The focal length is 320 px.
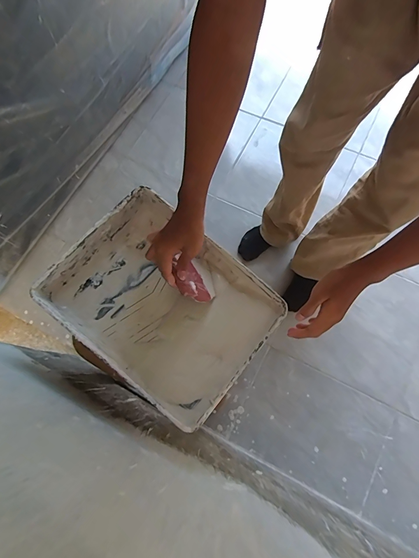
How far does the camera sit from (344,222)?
0.803m

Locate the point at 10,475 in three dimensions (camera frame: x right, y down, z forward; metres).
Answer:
(-0.158, 0.156, 0.254)

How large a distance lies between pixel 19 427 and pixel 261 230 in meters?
0.890

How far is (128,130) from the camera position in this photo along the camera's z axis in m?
1.268

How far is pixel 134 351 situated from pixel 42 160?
0.688m

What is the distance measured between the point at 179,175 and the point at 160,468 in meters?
0.992

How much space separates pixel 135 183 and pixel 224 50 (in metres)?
0.841

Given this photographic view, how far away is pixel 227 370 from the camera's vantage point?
0.547 metres

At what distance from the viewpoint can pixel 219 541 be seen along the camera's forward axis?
1.113ft

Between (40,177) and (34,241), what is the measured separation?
238 millimetres

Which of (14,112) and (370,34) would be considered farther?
(14,112)

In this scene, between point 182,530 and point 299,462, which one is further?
point 299,462

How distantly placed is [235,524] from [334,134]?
27.55 inches

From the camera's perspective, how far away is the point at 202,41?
0.374m

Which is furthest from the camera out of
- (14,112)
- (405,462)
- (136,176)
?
(136,176)

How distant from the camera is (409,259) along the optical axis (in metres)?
0.424

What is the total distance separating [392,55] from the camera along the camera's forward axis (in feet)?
1.669

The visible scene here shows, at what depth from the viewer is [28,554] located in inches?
7.64

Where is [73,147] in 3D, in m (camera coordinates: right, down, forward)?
(-0.427, -0.414, 1.010)

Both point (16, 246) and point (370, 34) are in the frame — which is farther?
point (16, 246)

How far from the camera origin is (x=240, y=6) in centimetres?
33.5

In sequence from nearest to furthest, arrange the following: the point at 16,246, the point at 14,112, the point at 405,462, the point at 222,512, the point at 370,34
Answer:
the point at 222,512
the point at 370,34
the point at 14,112
the point at 405,462
the point at 16,246

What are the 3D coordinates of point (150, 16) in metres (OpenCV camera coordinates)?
(-0.186, -0.822, 1.006)
